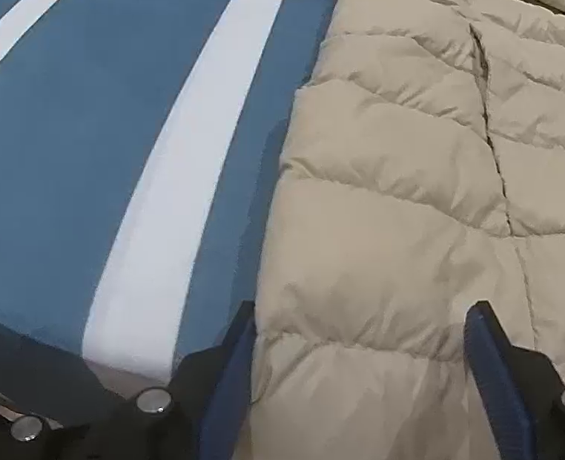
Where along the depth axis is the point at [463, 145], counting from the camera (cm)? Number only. 15.5
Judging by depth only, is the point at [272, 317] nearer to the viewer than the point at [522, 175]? Yes
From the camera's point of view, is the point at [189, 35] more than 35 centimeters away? No
